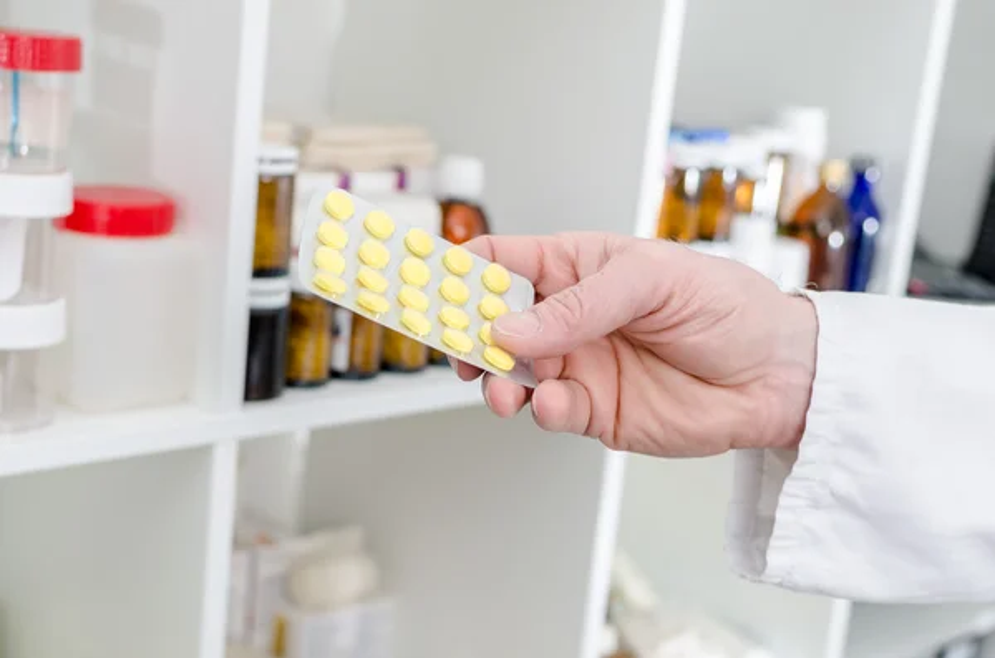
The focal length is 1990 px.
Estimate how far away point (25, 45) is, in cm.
121.1
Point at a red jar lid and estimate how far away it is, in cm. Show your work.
Pixel: (120, 212)
Opposite edges: (63, 219), (174, 212)
Span in pixels = √((174 − 63)² + (219 − 212)²) = 111 px
Physical span ≈ 7.1 cm
Distance = focal length × physical span / span in pixels = 1990 × 7.1 / 111 = 127.3 cm
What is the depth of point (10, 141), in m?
1.245
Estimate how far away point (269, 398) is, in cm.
135.1
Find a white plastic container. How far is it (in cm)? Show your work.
Pixel: (123, 302)
Opposite edges: (123, 188), (125, 408)
Span in pixels = √((125 − 123)² + (408 − 188)²) = 220 px
Physical span ≈ 14.3 cm
Distance = focal length × physical span / span in pixels = 1990 × 14.3 / 220 = 129.3 cm
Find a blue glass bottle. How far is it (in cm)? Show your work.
Pixel: (863, 222)
Opposite edges: (859, 290), (864, 156)
Span in pixels = √((864 − 859)² + (290 − 156)²) = 134 px
Physical span ≈ 12.4 cm
Distance = focal length × physical span / span in pixels = 1990 × 12.4 / 134 = 184.1 cm
